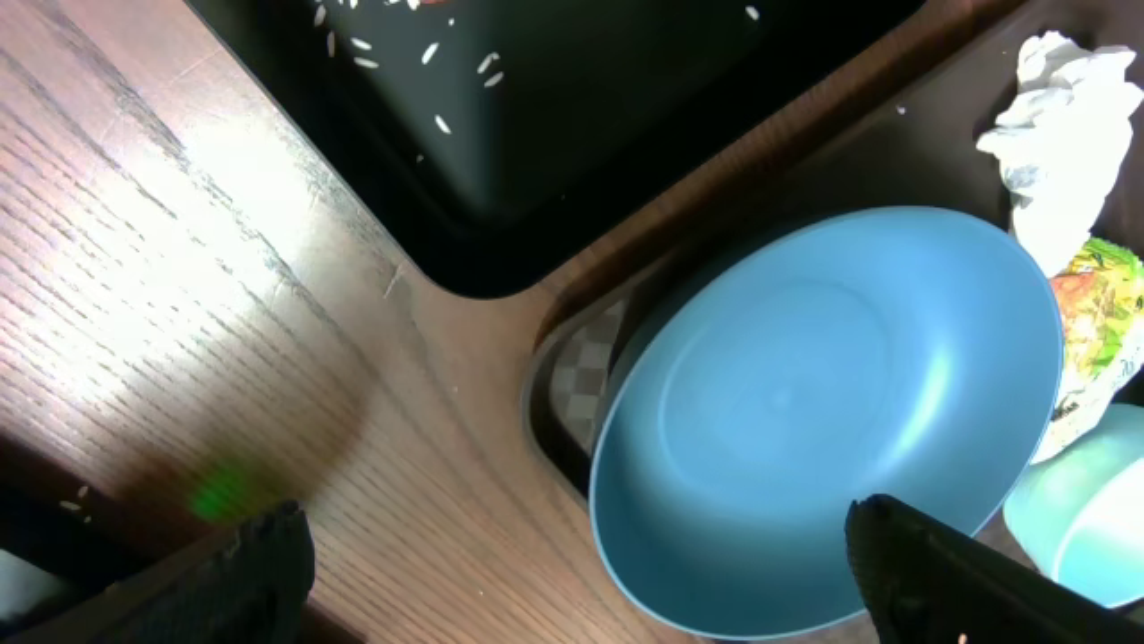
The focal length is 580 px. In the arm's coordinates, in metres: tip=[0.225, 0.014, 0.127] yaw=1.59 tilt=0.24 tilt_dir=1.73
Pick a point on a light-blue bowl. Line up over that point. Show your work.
Light-blue bowl: pixel (844, 378)
Where the gripper would land: (501, 304)
Gap right in the picture ≈ 0.161 m
Gap up in the picture ≈ -0.064 m
Picture right, in the arm's axes = (cos(yaw), sin(yaw)) = (cos(1.59), sin(1.59)) = (-0.019, 1.000)
Picture up, in the arm's axes = (-sin(yaw), cos(yaw)) = (-1.000, -0.019)
Move = gap right * picture right + gap up * picture up = 0.161 * (-0.019, 1.000) + (-0.064) * (-1.000, -0.019) = (0.061, 0.162) m
Target = tip + move = (0.225, 0.014) + (0.061, 0.162) = (0.286, 0.176) m
Distance to move = sqrt(0.061^2 + 0.162^2) = 0.173 m
Lined up before moving (within 0.02 m)? 0.173 >= 0.02, so no
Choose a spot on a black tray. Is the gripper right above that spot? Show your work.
Black tray: pixel (494, 204)
Where the gripper would land: (501, 304)
Gap right in the picture ≈ 0.003 m
Gap up in the picture ≈ 0.023 m
Picture right, in the arm's axes = (cos(yaw), sin(yaw)) = (cos(1.59), sin(1.59)) = (-0.019, 1.000)
Picture up, in the arm's axes = (-sin(yaw), cos(yaw)) = (-1.000, -0.019)
Move = gap right * picture right + gap up * picture up = 0.003 * (-0.019, 1.000) + 0.023 * (-1.000, -0.019) = (-0.023, 0.003) m
Target = tip + move = (0.225, 0.014) + (-0.023, 0.003) = (0.202, 0.017) m
Distance to move = sqrt((-0.023)^2 + 0.003^2) = 0.023 m
Lined up (within 0.02 m)? 0.023 >= 0.02, so no
